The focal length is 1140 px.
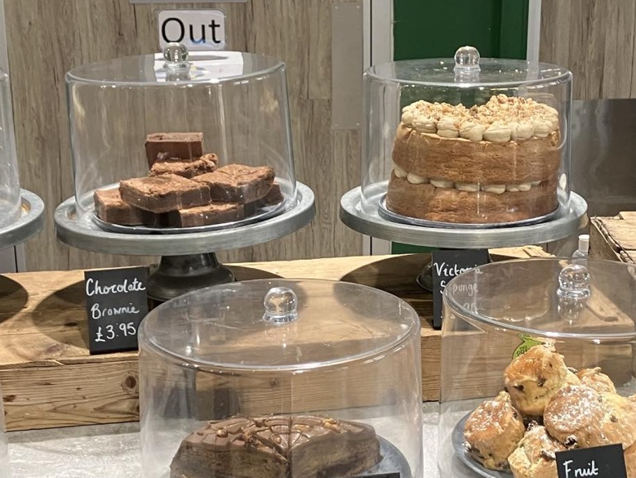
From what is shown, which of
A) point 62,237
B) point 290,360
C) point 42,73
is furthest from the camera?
point 42,73

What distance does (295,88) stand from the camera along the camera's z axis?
372 centimetres

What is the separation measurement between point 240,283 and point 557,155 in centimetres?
55

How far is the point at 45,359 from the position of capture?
160 cm

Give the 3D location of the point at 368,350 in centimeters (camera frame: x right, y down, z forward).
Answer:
(6, 13, 131)

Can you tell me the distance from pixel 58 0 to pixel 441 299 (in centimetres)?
228

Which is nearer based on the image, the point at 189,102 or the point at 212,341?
the point at 212,341

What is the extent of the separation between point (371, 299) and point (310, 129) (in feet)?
7.67

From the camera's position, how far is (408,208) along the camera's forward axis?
171cm

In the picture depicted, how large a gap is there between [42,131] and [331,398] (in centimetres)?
258

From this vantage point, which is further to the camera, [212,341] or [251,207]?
[251,207]

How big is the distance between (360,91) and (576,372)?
2476 millimetres

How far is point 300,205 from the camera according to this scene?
5.71ft

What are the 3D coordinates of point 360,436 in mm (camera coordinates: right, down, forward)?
(50, 230, 1321)

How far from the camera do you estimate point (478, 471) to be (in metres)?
1.38

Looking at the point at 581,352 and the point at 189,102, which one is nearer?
the point at 581,352

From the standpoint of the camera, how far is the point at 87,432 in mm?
1635

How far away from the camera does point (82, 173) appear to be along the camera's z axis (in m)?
1.91

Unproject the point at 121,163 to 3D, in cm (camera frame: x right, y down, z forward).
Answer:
(-32, -12, 186)

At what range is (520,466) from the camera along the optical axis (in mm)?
1338

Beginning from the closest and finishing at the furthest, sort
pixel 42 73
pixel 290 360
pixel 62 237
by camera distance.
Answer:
pixel 290 360 → pixel 62 237 → pixel 42 73

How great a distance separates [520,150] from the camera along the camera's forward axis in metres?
1.66

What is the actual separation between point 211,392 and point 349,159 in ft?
8.40
